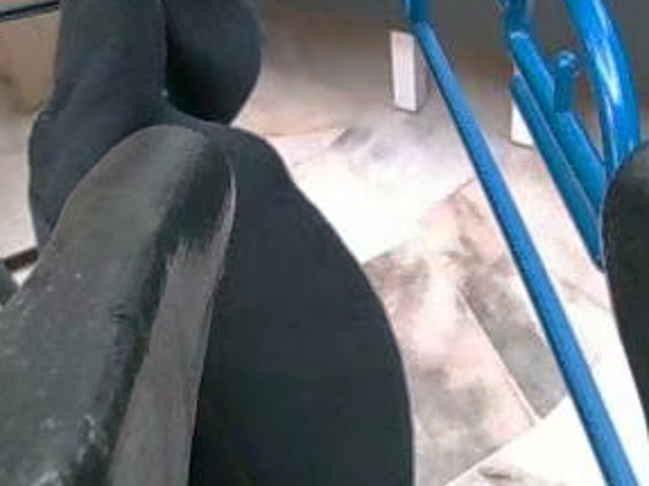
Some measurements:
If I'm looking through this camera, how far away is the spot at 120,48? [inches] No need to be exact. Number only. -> 9
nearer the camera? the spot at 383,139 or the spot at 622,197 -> spot at 622,197
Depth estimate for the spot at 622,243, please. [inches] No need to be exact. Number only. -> 4
